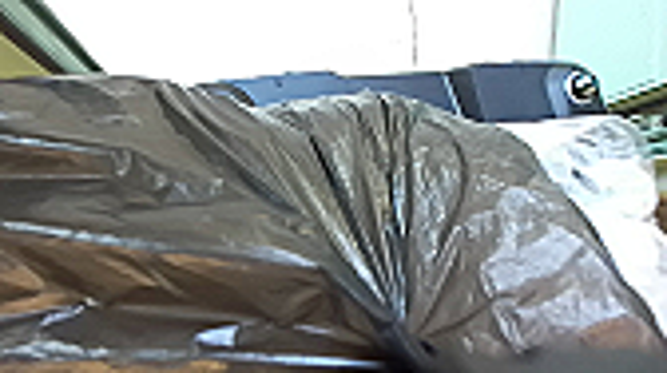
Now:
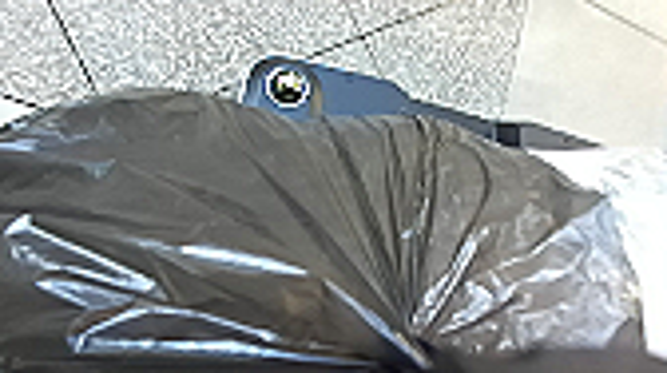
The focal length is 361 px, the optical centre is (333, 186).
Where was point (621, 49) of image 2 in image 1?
out of view
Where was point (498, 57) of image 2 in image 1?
out of view
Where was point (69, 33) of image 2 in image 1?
out of view
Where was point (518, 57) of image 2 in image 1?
out of view
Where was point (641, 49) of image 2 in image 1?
out of view
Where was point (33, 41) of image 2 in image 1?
out of view
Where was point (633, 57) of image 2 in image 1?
out of view
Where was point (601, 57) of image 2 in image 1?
out of view
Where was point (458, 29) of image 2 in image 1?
out of view
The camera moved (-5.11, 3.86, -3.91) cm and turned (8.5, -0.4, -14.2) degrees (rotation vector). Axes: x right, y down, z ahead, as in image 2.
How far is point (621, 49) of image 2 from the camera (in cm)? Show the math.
In image 1: out of view, so can't triangulate
Estimated depth ≈ 106.5 cm
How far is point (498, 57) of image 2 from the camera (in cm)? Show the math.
In image 1: out of view, so can't triangulate
Estimated depth ≈ 93.5 cm
